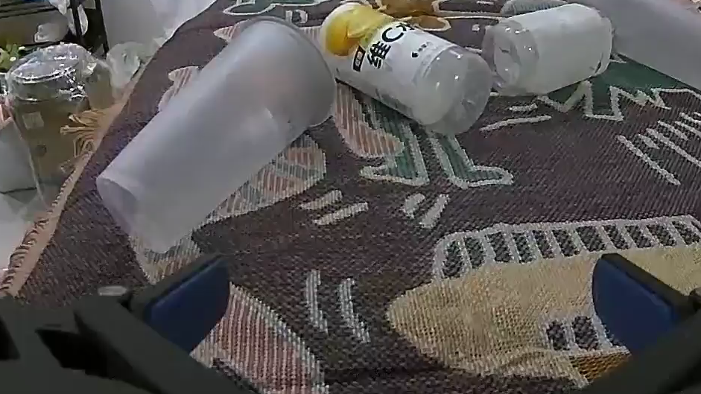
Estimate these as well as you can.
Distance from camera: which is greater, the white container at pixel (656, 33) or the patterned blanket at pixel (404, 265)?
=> the white container
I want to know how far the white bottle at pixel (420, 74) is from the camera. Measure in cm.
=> 36.5cm
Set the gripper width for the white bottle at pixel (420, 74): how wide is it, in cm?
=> 5.8cm
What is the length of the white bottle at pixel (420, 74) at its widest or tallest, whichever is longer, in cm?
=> 13.5cm
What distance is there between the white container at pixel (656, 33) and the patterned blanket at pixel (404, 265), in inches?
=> 13.6in
